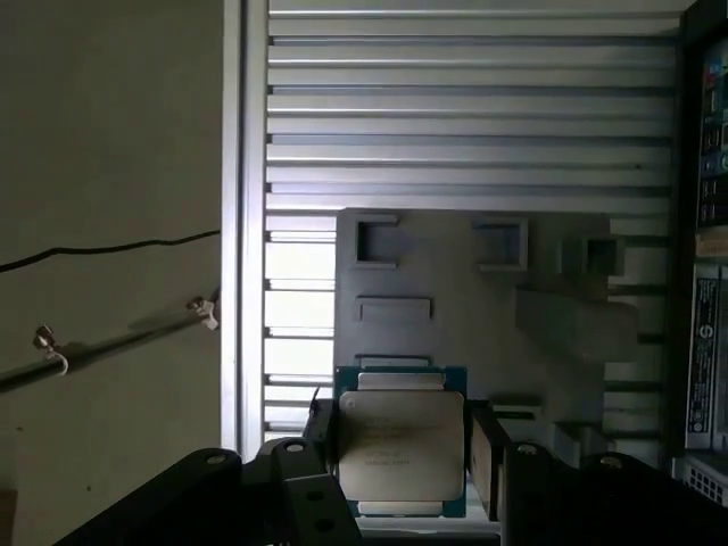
Prompt: What's nearer the camera in this picture, the cpu at pixel 400,447 or the point at 680,255?
Response: the cpu at pixel 400,447

Prompt: depth check: the grey tray at pixel 456,308 beyond the point at 429,458? (Y/N)
Response: Y

Prompt: Who's farther from the camera here, the point at 421,73 or the point at 571,321?
Response: the point at 421,73

Prompt: Depth reading at the point at 389,296?
Response: about 35.9 centimetres

Prompt: I'd like to know the distance between the cpu at pixel 400,447 and the point at 429,458.
Response: about 1.0 centimetres

Prompt: At what distance from the camera does the point at 328,184 appear?
Response: about 36.6 centimetres

